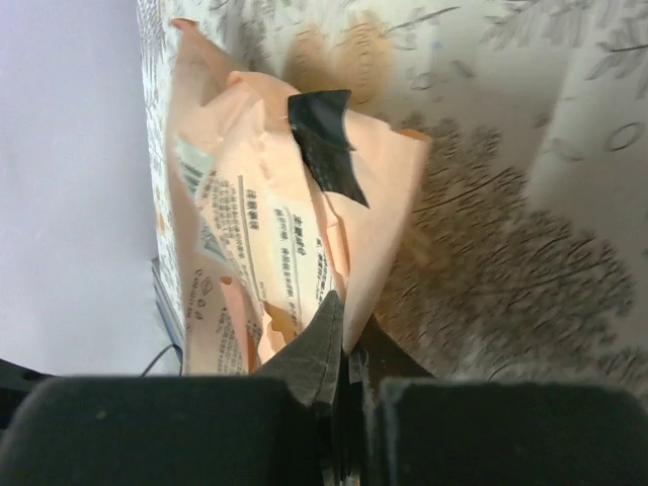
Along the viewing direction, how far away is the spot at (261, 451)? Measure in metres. 0.031 metres
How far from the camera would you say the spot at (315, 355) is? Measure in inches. 3.5 inches
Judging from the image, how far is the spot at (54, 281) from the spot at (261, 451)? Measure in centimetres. 68.1 centimetres
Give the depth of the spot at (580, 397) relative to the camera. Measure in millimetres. 31 millimetres
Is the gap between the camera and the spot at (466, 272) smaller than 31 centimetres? Yes
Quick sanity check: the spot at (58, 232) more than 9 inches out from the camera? Yes
